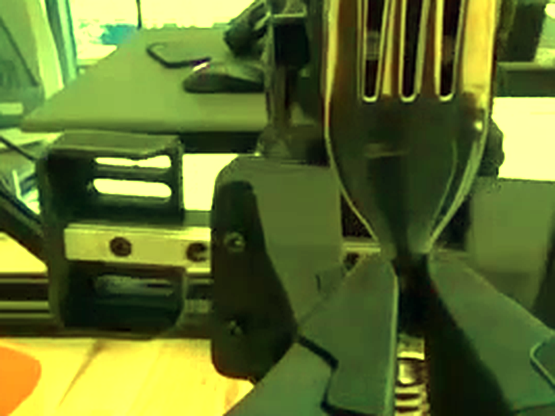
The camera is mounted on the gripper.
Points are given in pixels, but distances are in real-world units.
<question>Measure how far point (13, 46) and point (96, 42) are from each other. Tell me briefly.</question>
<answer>approx 156.7 cm</answer>
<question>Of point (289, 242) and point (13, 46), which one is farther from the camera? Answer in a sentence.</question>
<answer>The more distant is point (13, 46).</answer>
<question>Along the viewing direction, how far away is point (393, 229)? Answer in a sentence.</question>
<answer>The depth is 10.3 cm.</answer>
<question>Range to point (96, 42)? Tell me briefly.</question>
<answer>Estimated at 344.4 cm.</answer>
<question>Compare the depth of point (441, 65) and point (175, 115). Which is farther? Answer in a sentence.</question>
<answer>Point (175, 115) is the farther one.</answer>
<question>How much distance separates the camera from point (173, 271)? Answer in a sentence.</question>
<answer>That's 18.6 cm.</answer>
